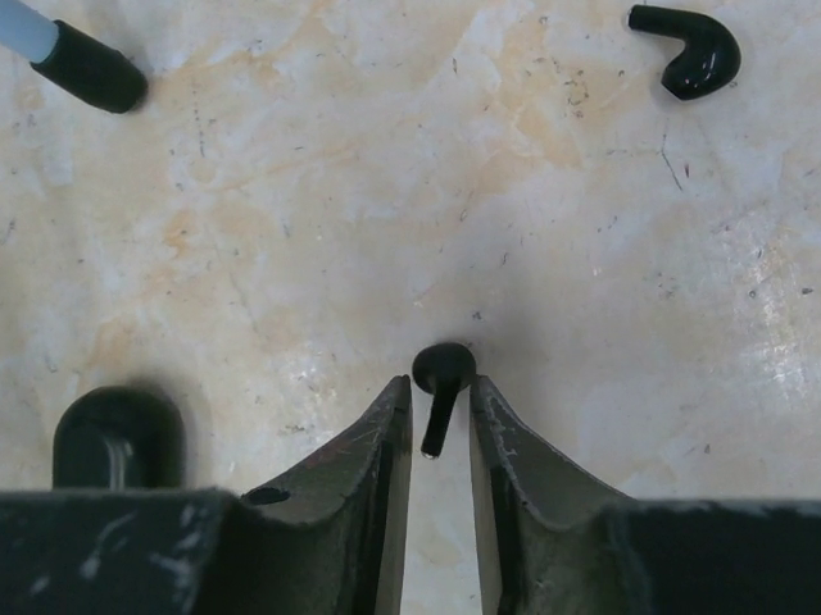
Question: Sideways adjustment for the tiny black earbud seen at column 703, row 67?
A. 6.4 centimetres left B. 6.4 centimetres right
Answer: B

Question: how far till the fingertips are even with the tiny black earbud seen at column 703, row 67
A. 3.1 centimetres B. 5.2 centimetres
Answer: B

